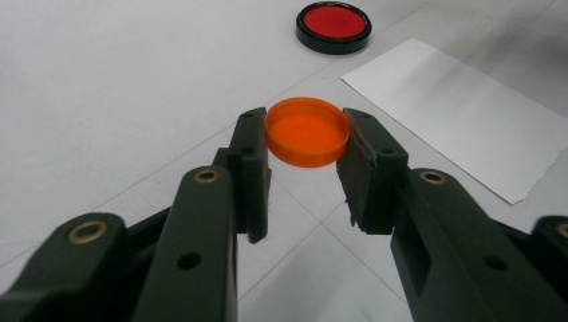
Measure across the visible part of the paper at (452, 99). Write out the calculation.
Physical size ≈ 14.7 cm
Endpoints: (387, 52), (546, 167)
Size in pixels = √((546 − 387)² + (167 − 52)²) = 196 px
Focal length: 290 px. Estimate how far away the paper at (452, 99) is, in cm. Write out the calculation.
Depth = focal length × physical size / size in pixels = 290 × 14.7 / 196 = 21.8 cm
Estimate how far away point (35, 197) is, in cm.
16.5
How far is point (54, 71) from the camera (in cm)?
22.9
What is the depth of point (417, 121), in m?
0.213
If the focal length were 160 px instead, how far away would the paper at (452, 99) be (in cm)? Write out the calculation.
Depth = focal length × physical size / size in pixels = 160 × 14.7 / 196 = 12.0 cm
